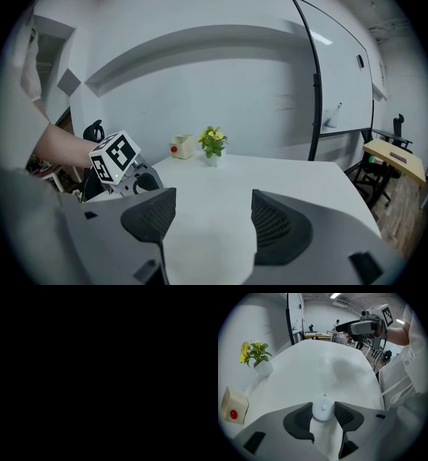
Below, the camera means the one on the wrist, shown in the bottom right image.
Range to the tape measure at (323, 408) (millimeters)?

88mm.

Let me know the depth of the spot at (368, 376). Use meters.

0.177m.

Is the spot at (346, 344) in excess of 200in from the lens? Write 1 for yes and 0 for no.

0

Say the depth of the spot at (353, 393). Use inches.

5.1in.

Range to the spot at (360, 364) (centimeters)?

22.5cm.

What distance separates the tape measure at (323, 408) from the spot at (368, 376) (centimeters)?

23.2cm.

